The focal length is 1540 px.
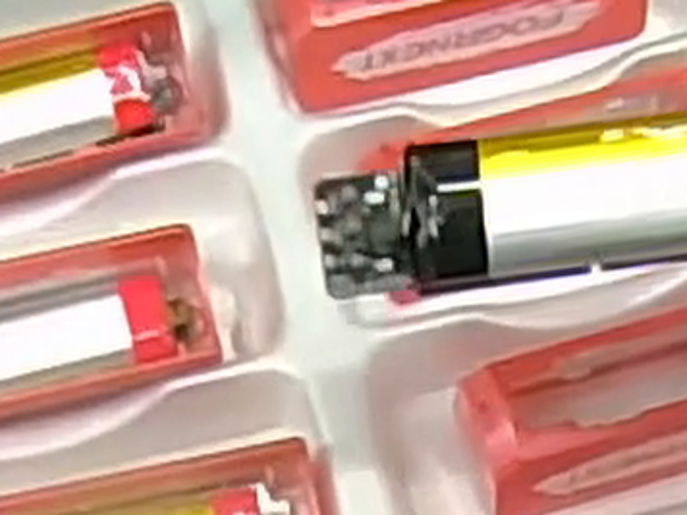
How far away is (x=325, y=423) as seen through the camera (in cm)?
28.8

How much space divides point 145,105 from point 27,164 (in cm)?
2.7

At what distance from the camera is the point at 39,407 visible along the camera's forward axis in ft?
0.956

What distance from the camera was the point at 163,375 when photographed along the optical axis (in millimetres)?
295

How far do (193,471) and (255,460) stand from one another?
0.012 metres

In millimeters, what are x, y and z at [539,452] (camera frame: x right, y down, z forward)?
(36, 36, 282)

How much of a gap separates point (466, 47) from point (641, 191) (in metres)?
0.152

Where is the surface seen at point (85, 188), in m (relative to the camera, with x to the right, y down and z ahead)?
(-0.053, -0.014, 0.320)

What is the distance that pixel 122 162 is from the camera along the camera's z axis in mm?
321

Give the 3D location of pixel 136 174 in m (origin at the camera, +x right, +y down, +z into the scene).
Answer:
(-0.043, -0.017, 0.321)

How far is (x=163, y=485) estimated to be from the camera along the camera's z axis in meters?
0.282

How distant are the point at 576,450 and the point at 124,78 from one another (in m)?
0.120

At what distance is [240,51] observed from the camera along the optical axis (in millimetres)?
328

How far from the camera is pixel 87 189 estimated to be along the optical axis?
12.61 inches

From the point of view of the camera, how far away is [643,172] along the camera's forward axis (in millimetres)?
185

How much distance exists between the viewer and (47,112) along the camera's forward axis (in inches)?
12.53

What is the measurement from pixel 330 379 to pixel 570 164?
115 mm

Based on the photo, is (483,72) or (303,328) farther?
(483,72)
